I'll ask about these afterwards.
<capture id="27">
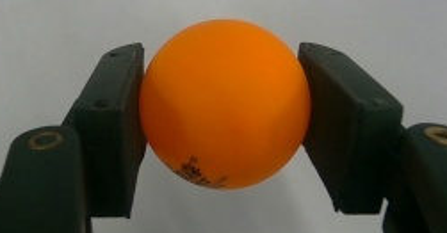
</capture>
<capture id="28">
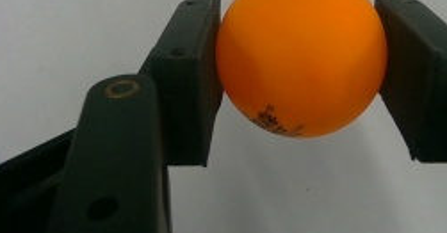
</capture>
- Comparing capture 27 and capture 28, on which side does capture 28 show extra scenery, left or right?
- Left.
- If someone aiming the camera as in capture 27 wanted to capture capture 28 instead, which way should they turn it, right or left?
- Left.
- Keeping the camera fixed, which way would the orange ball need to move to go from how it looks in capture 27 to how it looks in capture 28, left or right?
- Right.
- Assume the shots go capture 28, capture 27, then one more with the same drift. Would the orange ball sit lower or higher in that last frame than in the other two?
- Lower.
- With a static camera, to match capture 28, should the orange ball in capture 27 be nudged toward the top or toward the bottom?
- Toward the top.
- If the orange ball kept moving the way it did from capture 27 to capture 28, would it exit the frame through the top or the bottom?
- The top.
